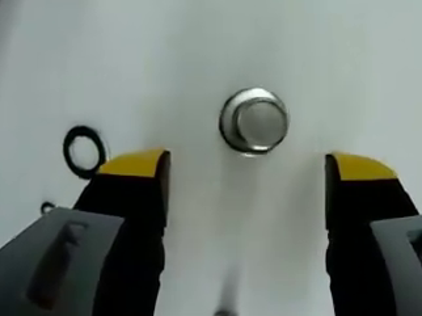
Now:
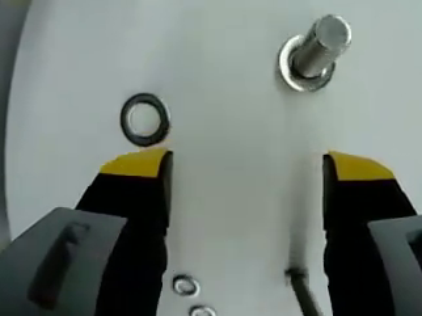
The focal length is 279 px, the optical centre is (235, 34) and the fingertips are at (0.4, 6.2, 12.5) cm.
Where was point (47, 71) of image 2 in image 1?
[7, 84]
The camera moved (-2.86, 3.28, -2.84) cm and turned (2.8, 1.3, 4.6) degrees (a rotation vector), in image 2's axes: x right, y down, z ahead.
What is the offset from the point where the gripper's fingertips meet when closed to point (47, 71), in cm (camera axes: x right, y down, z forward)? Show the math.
In image 1: (7, 84)
Lens distortion: too large to triangulate
Depth ≈ 18.2 cm
Right of the camera ≈ -14.7 cm
Down from the camera ≈ 2.9 cm
Offset = (right, down, depth) − fingertips = (-14.7, 2.9, 18.2) − (0.4, 6.2, 12.5) = (-15.1, -3.3, 5.7) cm
Between the fingers? no
